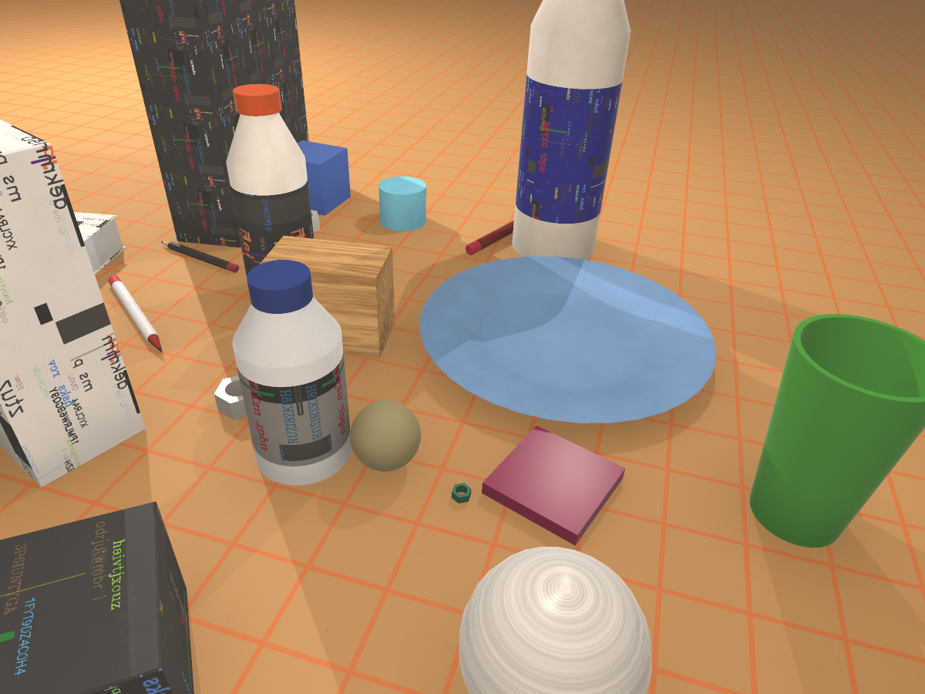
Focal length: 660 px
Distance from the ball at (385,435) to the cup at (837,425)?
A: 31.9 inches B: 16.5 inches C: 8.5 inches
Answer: C
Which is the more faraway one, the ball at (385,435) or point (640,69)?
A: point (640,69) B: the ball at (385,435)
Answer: A
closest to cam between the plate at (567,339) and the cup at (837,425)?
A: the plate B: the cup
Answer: B
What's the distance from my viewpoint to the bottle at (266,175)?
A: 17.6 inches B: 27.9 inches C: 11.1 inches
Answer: A
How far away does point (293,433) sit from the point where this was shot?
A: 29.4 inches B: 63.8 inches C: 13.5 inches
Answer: C
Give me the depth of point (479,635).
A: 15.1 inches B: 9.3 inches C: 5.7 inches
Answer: B
